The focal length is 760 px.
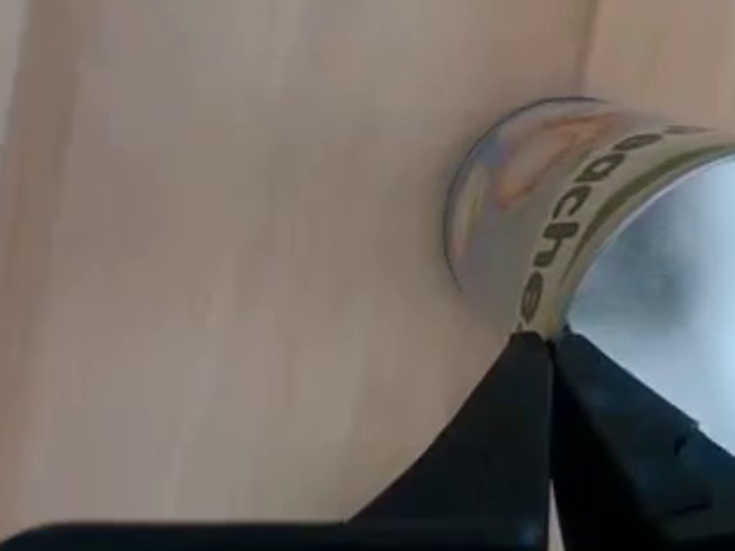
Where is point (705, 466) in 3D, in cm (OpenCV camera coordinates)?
(3.0, 1.7, 6.4)

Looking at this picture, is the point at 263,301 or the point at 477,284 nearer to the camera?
the point at 477,284

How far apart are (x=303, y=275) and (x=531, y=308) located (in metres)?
0.091

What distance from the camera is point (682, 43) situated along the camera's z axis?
20.2 cm

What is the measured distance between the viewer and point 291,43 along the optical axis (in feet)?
0.628

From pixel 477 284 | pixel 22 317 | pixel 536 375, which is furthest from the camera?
pixel 22 317

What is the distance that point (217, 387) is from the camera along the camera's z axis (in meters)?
0.204

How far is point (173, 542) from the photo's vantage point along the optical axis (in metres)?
0.037

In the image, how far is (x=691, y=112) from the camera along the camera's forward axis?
20.6cm

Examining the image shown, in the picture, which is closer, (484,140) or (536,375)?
(536,375)

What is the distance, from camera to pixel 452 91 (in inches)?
7.77

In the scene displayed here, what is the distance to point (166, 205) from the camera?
7.67 inches

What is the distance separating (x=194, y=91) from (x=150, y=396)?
7.7 cm

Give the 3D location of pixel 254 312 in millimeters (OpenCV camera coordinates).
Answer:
(-28, 9, 202)

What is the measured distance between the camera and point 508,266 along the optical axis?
0.465ft

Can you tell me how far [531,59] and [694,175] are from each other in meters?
0.099

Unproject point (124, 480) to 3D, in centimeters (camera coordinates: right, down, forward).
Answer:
(-6.0, 5.2, 20.5)

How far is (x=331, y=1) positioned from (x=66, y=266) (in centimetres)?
9.2

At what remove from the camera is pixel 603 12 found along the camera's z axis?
7.80 inches

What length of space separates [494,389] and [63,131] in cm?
14.3

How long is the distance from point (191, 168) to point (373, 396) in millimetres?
76

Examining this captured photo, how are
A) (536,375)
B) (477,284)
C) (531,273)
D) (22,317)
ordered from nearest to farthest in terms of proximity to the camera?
(536,375) → (531,273) → (477,284) → (22,317)

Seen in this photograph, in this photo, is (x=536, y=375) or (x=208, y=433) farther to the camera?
(x=208, y=433)
